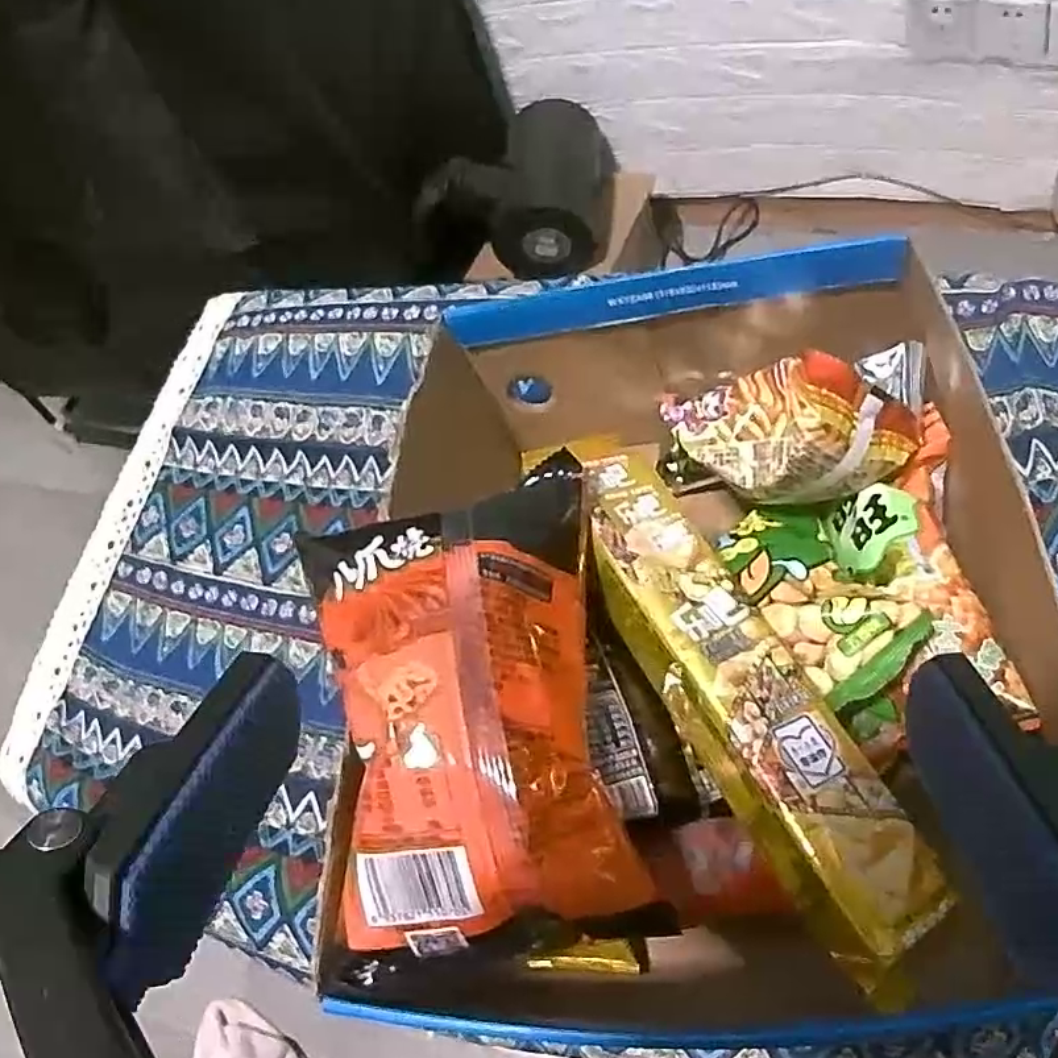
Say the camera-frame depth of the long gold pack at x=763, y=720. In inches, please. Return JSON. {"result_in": 8.9}
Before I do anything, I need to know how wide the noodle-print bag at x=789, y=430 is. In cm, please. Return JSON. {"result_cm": 8.2}
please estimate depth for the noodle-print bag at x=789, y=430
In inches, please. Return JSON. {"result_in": 11.2}
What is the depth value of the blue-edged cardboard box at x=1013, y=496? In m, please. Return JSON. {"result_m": 0.244}
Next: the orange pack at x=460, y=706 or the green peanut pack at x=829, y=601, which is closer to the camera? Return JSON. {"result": "orange pack"}
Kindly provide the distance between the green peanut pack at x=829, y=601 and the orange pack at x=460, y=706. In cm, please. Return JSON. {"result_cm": 13.2}
